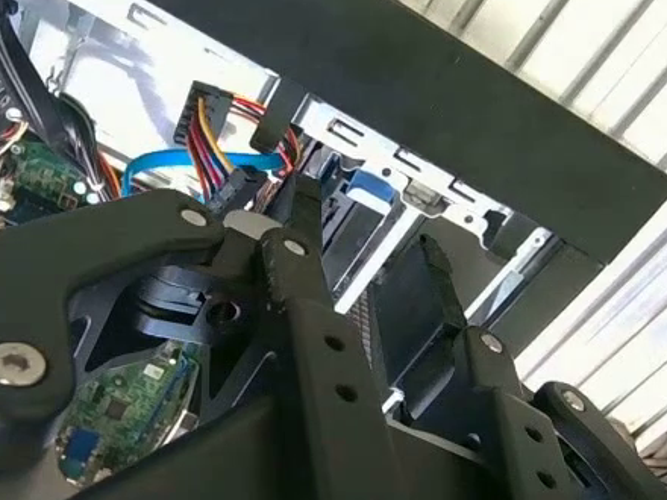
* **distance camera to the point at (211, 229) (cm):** 11.5
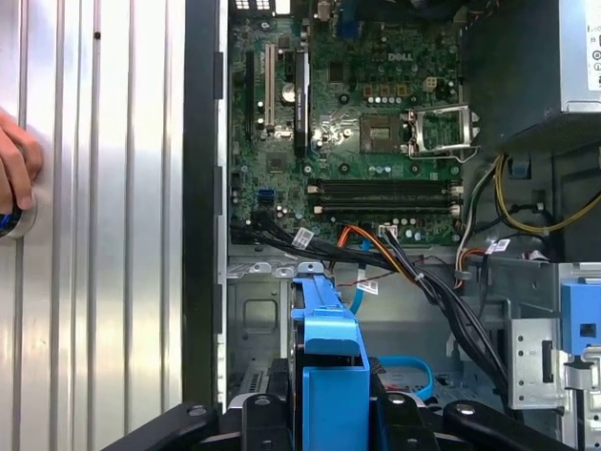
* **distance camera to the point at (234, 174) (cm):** 39.2
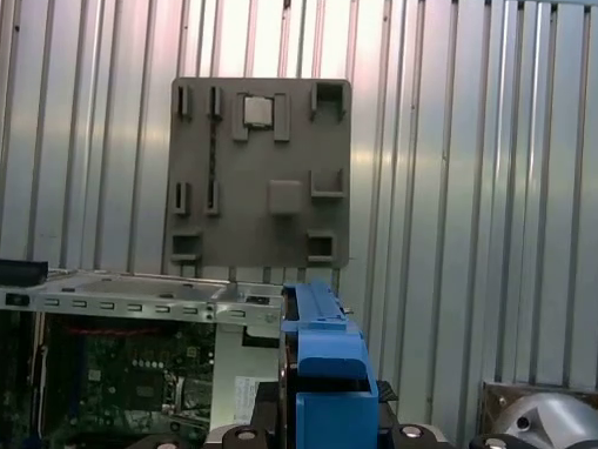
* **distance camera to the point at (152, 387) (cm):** 51.7
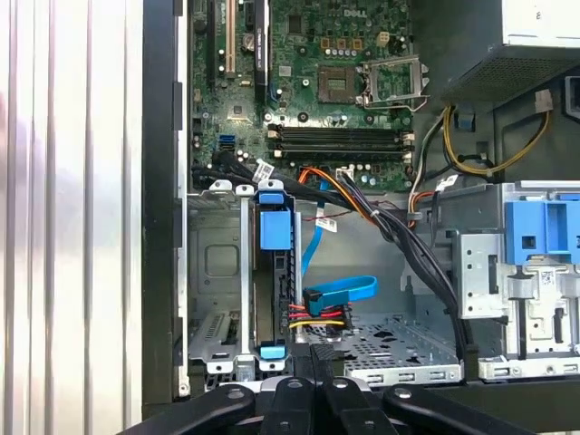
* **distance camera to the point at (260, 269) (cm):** 25.1
